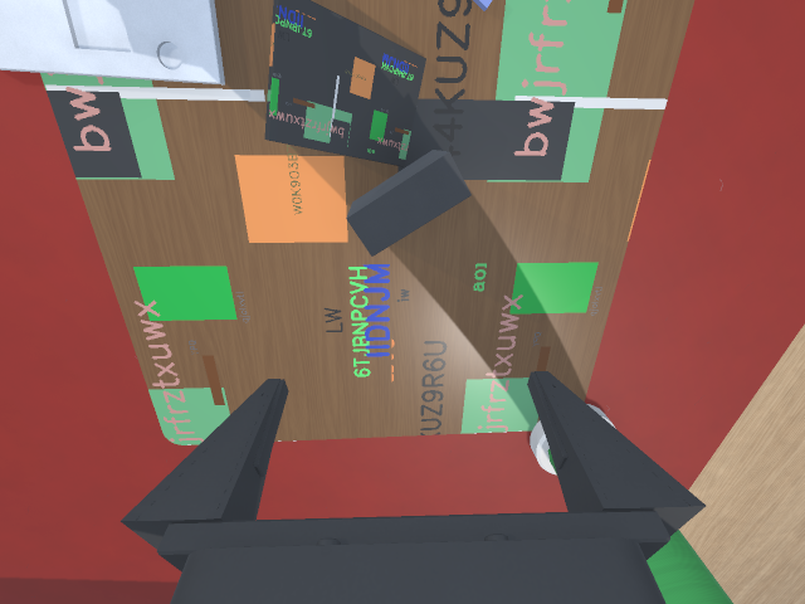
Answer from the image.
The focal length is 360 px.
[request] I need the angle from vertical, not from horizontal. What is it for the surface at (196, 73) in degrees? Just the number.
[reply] 89
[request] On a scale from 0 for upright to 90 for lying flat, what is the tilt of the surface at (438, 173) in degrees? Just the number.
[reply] 90
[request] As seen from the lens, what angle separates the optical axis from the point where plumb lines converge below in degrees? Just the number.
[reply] 24
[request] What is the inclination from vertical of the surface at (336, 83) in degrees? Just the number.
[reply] 53
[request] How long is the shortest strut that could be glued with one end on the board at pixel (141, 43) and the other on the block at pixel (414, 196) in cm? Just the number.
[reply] 12
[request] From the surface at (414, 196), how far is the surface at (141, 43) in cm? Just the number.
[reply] 20
